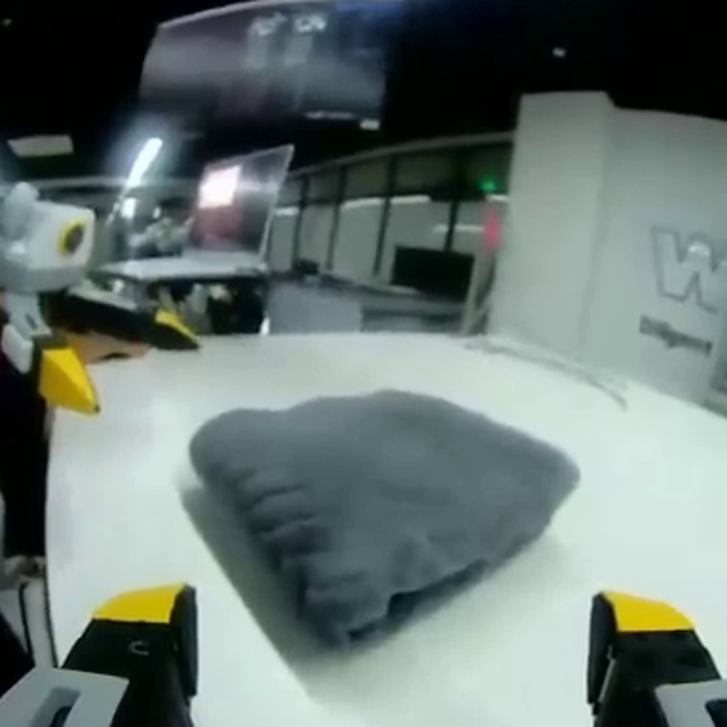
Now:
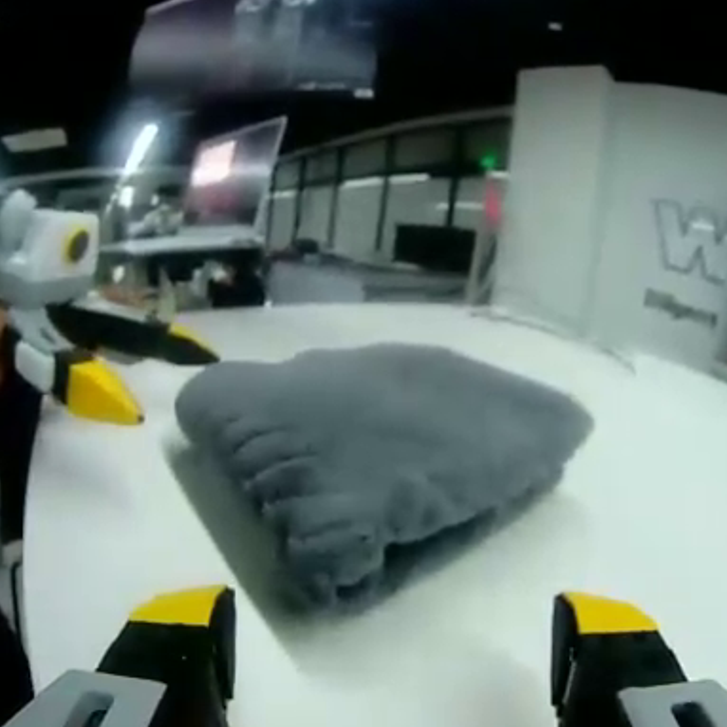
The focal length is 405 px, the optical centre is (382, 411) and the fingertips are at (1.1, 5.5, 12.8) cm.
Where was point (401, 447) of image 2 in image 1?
[403, 504]
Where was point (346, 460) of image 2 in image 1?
[355, 518]
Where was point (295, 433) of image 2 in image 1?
[308, 490]
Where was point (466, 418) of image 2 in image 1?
[461, 475]
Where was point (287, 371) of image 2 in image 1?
[295, 420]
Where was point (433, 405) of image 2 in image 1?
[432, 463]
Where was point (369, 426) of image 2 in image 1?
[374, 484]
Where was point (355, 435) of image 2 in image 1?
[362, 493]
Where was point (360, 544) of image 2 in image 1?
[369, 595]
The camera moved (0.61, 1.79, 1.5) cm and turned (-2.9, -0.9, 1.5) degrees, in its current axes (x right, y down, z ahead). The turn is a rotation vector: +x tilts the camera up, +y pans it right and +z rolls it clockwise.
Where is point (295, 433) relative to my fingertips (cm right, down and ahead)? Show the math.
Same point in image 1: (308, 490)
Lens distortion: small
Without the rotation = (308, 490) rotated by (2.9, 0.9, -1.5) degrees = (317, 471)
Disparity in y = 471 - 433 = 38 px
Pixels from centre = 471 - 411 = 60 px
Depth = (focal length * move down - pixels from centre * move ahead) / disparity = (405 * 1.79 - 60 * 1.5) / 38 = (724.95 - 90) / 38 = 634.95 / 38 = 16.7 cm
Right of the camera = (x - centre x) * depth / focal length = (295 - 382) * 16.7 / 405 = -3.6 cm
Down from the camera = (y - centre y) * depth / focal length = (433 - 411) * 16.7 / 405 = 0.9 cm
Offset = (right, down, depth) - fingertips = (-3.6, 0.9, 16.7) - (1.1, 5.5, 12.8) = (-4.7, -4.6, 3.9) cm
Would closing now pinch that exact spot? no
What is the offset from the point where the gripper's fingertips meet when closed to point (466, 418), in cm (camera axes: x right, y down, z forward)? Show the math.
Same point in image 1: (461, 475)
Lens distortion: small
Without the rotation = (461, 475) rotated by (2.9, 0.9, -1.5) degrees = (468, 452)
Disparity in y = 452 - 418 = 34 px
Pixels from centre = 452 - 411 = 41 px
Depth = (focal length * move down - pixels from centre * move ahead) / disparity = (405 * 1.79 - 41 * 1.5) / 34 = (724.95 - 61.5) / 34 = 663.45 / 34 = 19.5 cm
Right of the camera = (x - centre x) * depth / focal length = (466 - 382) * 19.5 / 405 = 4.0 cm
Down from the camera = (y - centre y) * depth / focal length = (418 - 411) * 19.5 / 405 = 0.3 cm
Offset = (right, down, depth) - fingertips = (4.0, 0.3, 19.5) - (1.1, 5.5, 12.8) = (2.9, -5.2, 6.7) cm
Would closing now pinch that exact spot? no
